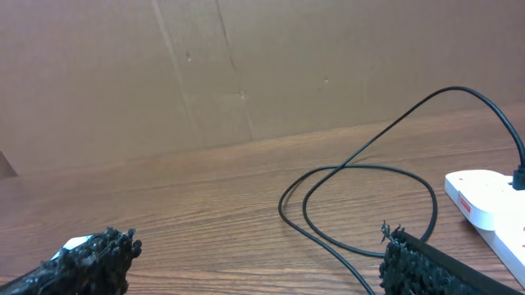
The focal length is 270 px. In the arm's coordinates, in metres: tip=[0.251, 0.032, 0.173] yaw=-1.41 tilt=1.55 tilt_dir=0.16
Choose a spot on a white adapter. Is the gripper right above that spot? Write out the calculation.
White adapter: at (489, 201)
Spot straight below the gripper: below the image
Error right in the image ~ 0.203 m
Error up in the image ~ 0.143 m
Image right, in the arm's axes = (cos(yaw), sin(yaw)) = (cos(-1.41), sin(-1.41)) = (0.160, -0.987)
Image up, in the arm's axes = (-sin(yaw), cos(yaw)) = (0.987, 0.160)
Move = error right * image right + error up * image up = 0.203 * (0.160, -0.987) + 0.143 * (0.987, 0.160) = (0.174, -0.177) m
Goal = tip + move = (0.251, 0.032) + (0.174, -0.177) = (0.425, -0.145) m
Length of the move = sqrt(0.174**2 + (-0.177)**2) = 0.248 m
Lined up (within 0.02 m)? 0.248 >= 0.02, so no
